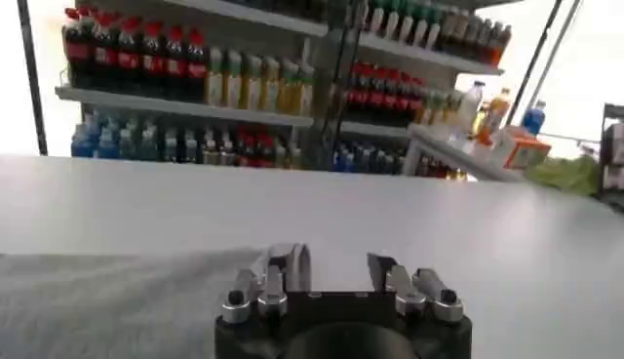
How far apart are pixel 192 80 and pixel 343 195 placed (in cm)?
88.9

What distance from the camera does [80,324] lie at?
234mm

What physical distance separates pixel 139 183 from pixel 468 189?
63.2 centimetres

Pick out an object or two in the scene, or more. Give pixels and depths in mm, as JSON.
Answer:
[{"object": "grey cloth", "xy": [107, 297], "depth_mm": 261}]

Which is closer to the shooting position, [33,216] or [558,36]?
[33,216]

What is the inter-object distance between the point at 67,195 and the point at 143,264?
0.165 m

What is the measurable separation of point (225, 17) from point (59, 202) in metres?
1.296

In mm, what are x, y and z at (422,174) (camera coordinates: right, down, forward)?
(563, -50, 1652)

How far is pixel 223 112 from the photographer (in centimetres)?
121.4

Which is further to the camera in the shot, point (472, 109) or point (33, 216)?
point (472, 109)

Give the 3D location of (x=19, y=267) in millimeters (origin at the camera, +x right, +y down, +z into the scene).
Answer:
(-247, 71, 270)

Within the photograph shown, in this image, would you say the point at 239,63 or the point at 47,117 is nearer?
the point at 239,63

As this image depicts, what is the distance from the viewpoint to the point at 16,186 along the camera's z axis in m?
0.375

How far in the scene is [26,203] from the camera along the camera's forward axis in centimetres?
35.0

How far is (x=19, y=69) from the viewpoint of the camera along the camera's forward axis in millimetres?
1475

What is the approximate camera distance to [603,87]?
267.9cm

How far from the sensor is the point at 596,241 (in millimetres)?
585

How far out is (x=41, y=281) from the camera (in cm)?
26.2
